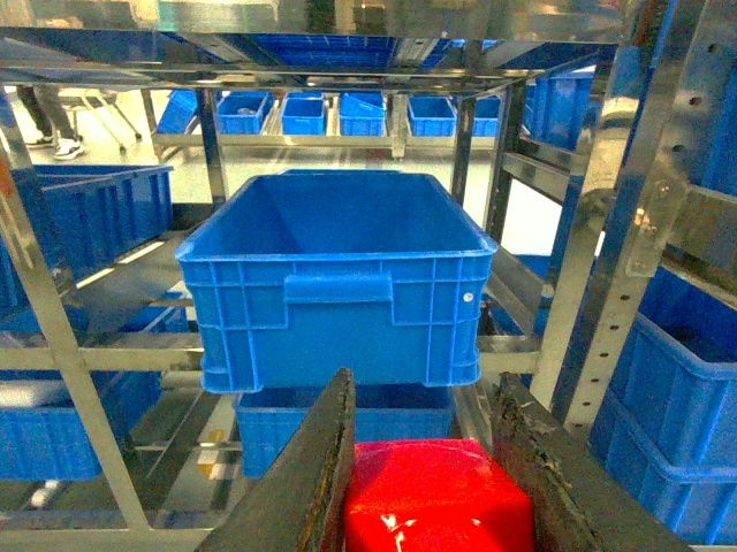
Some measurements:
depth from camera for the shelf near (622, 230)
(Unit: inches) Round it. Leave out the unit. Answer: 23
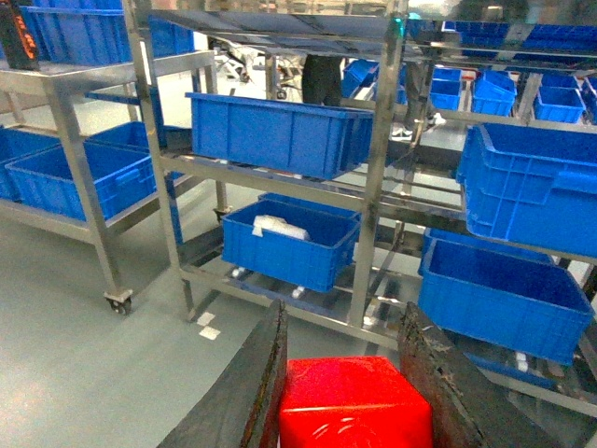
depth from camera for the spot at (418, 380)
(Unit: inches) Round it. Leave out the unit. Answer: 3
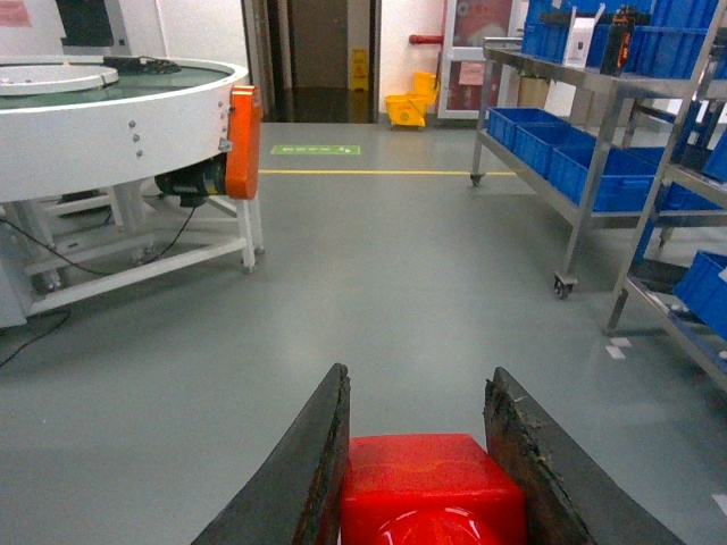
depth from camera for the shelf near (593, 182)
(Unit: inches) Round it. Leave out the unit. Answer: 69
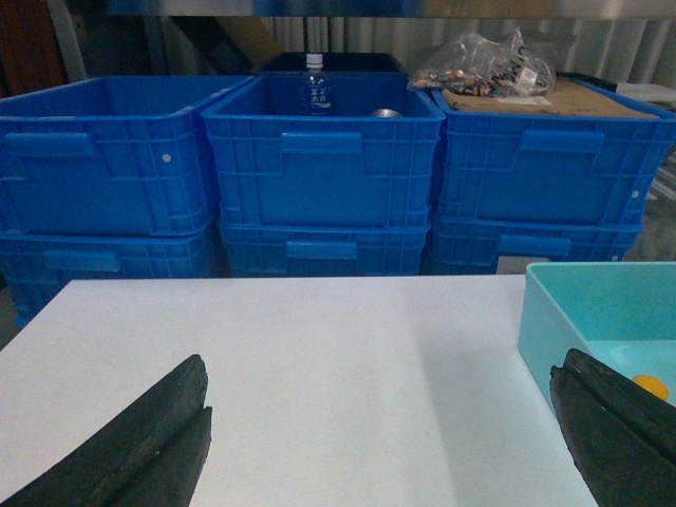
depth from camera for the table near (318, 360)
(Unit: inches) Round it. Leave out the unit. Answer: 18
